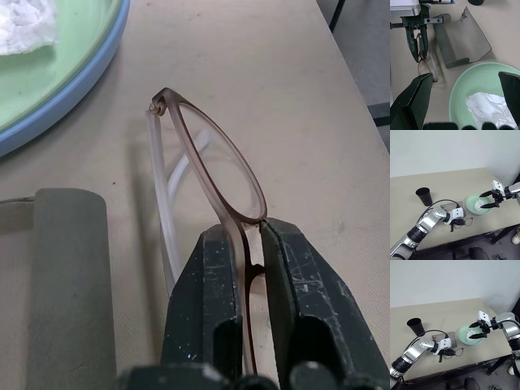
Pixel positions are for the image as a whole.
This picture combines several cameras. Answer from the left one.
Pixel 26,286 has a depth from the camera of 12 centimetres.
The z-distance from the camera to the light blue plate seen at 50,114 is 14 centimetres.
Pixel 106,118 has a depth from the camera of 14 centimetres.
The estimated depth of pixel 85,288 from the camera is 11 centimetres.
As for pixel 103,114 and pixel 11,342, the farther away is pixel 103,114.
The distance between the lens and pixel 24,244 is 13 centimetres.
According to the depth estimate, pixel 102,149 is 14 centimetres from the camera.
